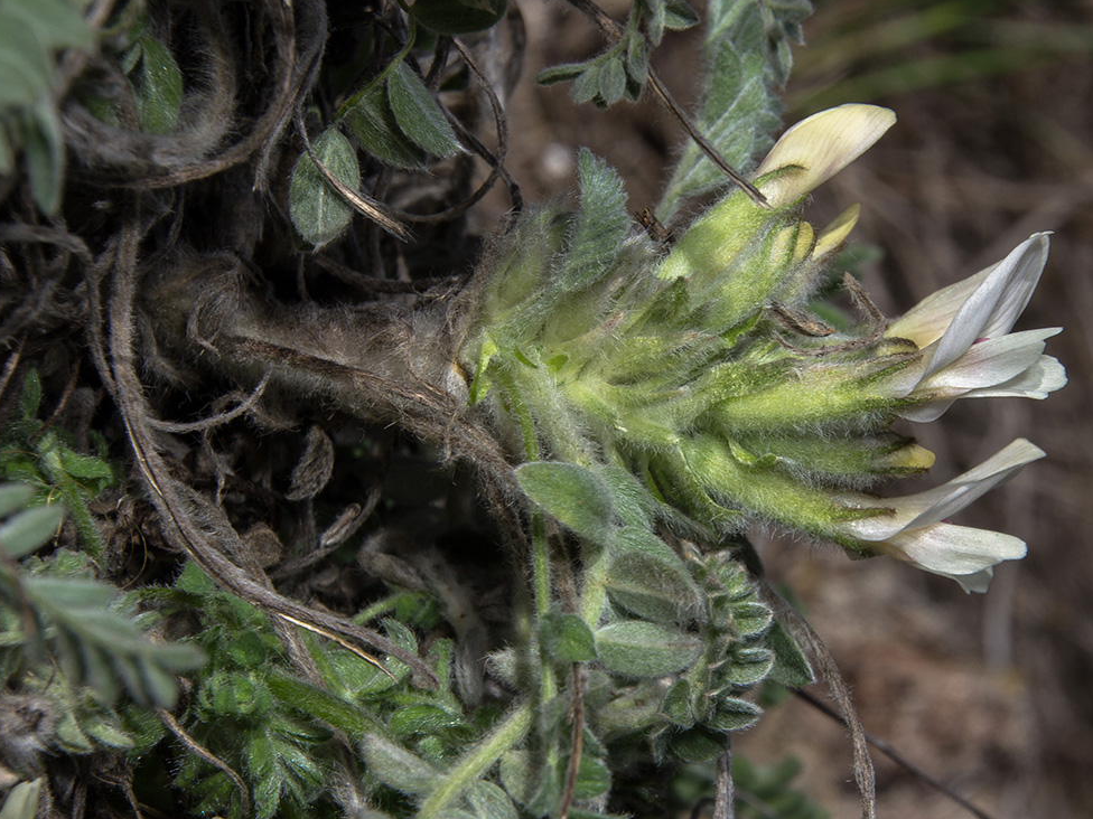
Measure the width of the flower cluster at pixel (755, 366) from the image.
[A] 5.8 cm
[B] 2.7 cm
B
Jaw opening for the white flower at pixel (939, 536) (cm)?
0.7 cm
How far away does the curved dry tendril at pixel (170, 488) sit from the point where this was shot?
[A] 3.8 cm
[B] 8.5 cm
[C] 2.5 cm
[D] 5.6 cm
B
